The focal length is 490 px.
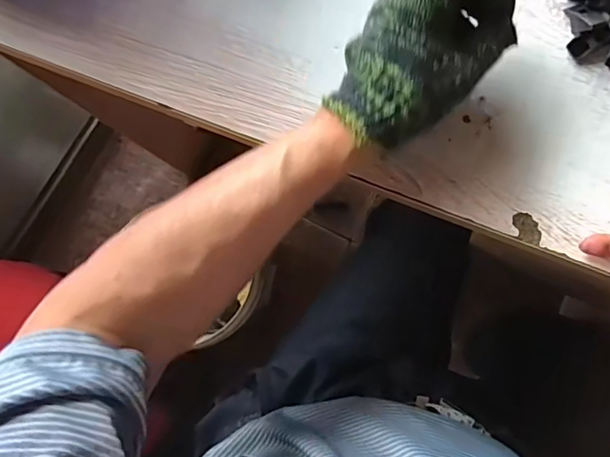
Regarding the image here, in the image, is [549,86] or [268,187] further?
[549,86]

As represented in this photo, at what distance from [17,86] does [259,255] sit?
1.090 metres

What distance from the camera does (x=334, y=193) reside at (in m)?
1.108

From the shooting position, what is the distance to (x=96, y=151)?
3.996 ft

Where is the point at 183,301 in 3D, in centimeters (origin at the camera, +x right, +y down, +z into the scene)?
(-7.2, 4.5, 33.3)

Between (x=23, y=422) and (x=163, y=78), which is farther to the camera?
(x=163, y=78)

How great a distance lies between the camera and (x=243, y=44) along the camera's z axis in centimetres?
41.3

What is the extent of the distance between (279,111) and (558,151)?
224 mm

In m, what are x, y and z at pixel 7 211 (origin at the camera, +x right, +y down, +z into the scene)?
(-0.716, -0.050, 1.392)

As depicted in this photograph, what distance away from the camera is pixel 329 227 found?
1135mm

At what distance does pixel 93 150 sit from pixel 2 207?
12.85 inches

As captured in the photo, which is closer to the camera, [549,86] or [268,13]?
[549,86]

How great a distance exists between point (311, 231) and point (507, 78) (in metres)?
0.789

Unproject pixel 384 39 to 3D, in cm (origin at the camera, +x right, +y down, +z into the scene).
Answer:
(5.1, -11.9, 30.0)

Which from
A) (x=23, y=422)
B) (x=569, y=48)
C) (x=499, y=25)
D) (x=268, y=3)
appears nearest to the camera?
(x=23, y=422)

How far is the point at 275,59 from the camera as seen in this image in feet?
1.337

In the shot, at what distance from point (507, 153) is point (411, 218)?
0.249 meters

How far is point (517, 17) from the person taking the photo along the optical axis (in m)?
0.373

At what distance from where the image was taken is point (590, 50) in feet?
1.165

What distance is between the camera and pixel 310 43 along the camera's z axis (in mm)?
404

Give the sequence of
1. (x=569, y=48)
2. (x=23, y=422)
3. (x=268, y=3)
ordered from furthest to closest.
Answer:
(x=268, y=3) > (x=569, y=48) > (x=23, y=422)

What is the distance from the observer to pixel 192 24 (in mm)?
422

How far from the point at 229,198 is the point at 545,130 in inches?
9.65
